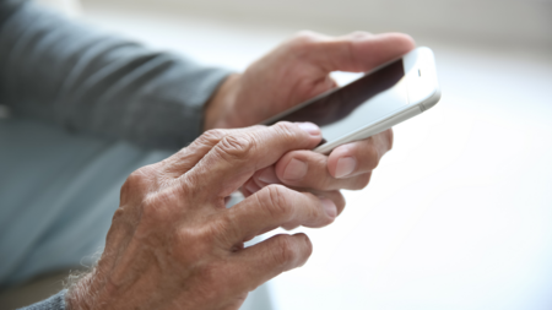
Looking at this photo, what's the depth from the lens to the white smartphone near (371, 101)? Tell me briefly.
Maybe 0.355 m.
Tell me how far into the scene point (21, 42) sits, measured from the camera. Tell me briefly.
Looks like 0.480 m.
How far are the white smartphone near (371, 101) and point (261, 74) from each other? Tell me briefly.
Around 0.112 m.
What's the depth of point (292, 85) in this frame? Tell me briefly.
Somewhere near 0.431 m.
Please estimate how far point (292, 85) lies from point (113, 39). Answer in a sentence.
It's about 0.173 m.
